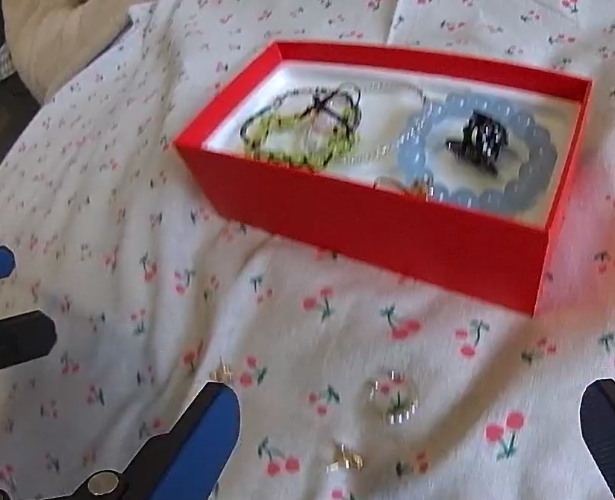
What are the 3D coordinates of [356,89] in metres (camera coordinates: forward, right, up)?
(0.226, 0.023, 0.082)

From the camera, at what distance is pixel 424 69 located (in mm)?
209

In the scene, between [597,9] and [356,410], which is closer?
[356,410]

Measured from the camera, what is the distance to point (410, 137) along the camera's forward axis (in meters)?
0.187

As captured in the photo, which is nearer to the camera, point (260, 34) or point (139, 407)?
point (139, 407)

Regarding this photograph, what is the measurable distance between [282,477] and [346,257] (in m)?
0.101

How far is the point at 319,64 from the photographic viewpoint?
0.801ft

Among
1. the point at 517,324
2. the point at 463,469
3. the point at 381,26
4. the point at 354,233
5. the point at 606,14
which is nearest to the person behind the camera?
the point at 463,469

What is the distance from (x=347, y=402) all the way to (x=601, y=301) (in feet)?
0.354

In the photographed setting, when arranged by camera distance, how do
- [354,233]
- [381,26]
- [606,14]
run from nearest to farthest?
1. [354,233]
2. [606,14]
3. [381,26]

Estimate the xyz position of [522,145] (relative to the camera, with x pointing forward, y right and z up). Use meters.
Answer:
(0.169, 0.086, 0.044)

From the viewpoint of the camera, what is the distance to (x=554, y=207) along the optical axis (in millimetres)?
130

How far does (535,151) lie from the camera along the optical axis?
16.4 cm

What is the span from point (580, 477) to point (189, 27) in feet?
1.470

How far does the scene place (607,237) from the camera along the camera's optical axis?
170mm

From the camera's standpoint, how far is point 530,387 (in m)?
0.142

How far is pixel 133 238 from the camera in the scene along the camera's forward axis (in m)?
0.260

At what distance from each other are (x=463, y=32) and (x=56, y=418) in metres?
0.346

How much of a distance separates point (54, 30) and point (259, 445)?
29.19 inches

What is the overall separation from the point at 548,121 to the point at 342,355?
131mm

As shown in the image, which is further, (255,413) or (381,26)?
(381,26)

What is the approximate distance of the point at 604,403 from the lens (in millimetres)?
81

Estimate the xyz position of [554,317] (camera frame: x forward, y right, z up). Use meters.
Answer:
(0.158, 0.095, -0.027)
